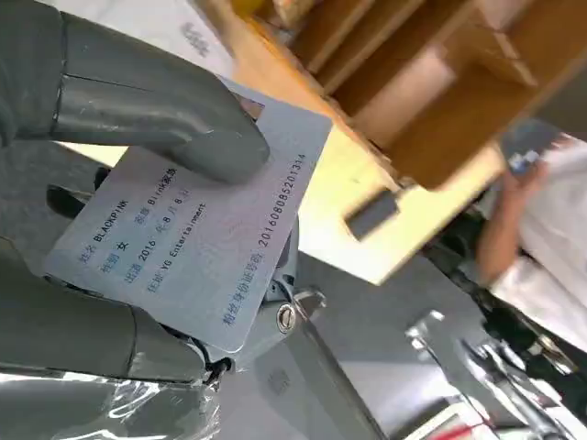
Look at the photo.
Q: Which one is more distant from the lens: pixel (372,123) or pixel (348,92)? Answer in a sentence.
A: Pixel (372,123) sits farther back.
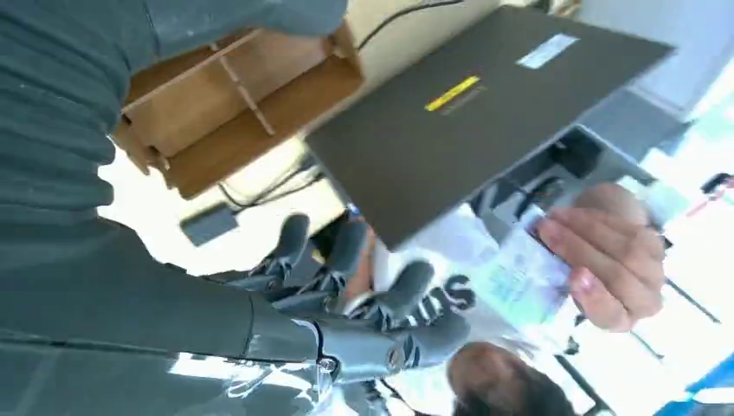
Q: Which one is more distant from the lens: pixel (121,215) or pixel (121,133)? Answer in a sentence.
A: Pixel (121,215) sits farther back.
